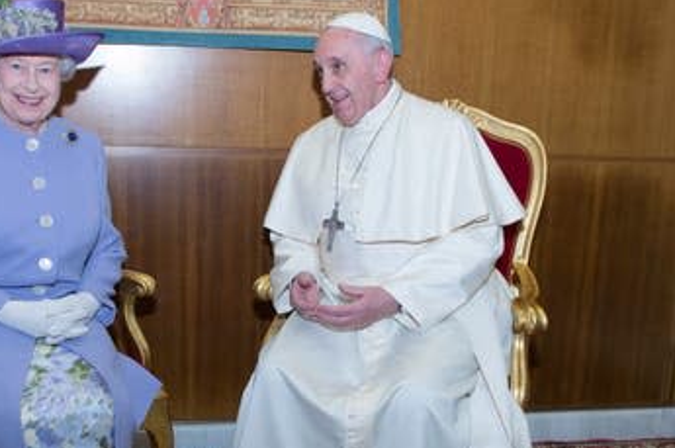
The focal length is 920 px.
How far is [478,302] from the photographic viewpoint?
115 inches

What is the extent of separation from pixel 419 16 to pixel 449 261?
134 cm

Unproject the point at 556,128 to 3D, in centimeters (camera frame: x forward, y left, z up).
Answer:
(401, -92, 40)

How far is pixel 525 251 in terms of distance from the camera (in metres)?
3.16

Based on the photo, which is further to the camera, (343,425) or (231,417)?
(231,417)

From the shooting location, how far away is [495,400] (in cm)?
274

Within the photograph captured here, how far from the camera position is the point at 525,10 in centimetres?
389

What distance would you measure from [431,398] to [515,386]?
1.39 feet

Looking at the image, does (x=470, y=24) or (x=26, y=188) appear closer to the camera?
(x=26, y=188)

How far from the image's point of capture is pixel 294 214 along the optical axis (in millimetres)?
3114

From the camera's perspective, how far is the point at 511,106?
3.94 m

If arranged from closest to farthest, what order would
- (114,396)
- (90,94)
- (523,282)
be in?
(114,396) < (523,282) < (90,94)

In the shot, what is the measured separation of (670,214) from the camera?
4.22 m

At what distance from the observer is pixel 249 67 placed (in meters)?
3.69

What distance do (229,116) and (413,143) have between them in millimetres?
995

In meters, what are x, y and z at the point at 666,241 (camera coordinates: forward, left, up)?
(4.23, -1.46, -0.08)

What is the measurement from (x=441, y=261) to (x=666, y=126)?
1.79 metres

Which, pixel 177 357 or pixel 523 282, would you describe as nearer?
pixel 523 282

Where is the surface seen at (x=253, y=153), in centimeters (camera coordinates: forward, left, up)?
(375, 34, 28)

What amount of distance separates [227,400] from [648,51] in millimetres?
2313

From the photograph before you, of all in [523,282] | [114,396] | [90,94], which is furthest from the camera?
[90,94]

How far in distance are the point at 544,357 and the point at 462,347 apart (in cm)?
151

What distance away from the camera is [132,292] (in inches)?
118
